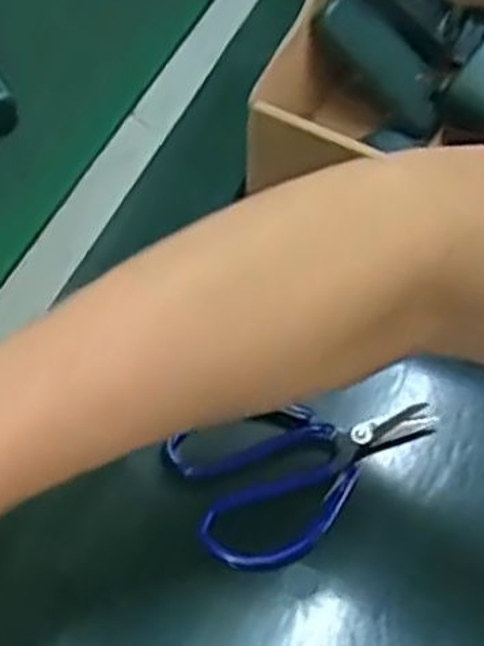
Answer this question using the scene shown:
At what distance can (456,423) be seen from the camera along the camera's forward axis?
0.438m

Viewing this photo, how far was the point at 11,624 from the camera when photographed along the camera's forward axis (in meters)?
0.357

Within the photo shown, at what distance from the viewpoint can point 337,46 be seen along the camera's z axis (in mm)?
536

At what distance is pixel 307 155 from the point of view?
0.458m

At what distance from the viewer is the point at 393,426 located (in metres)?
0.426

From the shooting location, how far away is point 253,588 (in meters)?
0.383

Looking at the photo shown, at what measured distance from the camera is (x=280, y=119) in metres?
0.457

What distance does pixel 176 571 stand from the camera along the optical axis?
0.385m

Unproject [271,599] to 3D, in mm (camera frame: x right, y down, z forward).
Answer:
(13, 122, 379)

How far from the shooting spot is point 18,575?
0.369 metres
